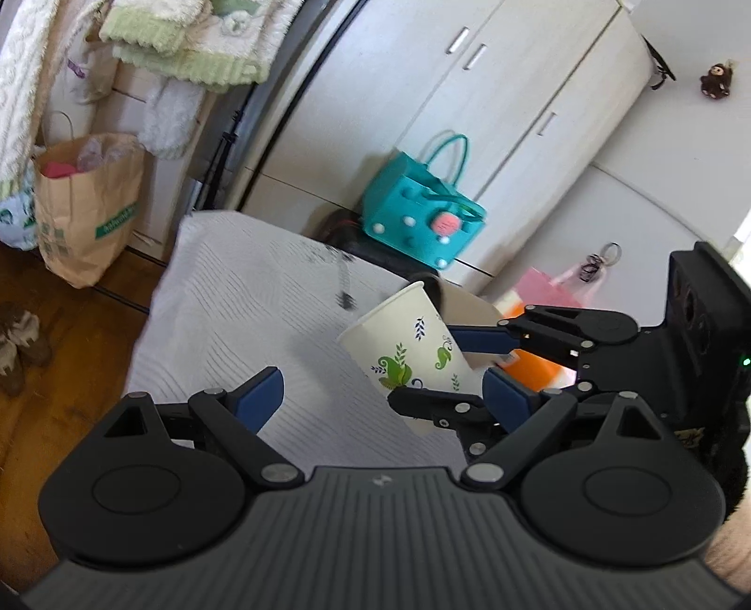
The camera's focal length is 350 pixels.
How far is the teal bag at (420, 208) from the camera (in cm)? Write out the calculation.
Physical span ≈ 27.9 cm
Edge pixels: (362, 222), (466, 198)
Apparent span = √((466 − 362)² + (222 − 198)²) = 107 px
Depth = focal length × physical span / apparent span = 350 × 27.9 / 107 = 91.3 cm
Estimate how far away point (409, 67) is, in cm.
79.0
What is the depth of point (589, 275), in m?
1.017
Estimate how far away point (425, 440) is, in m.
0.257
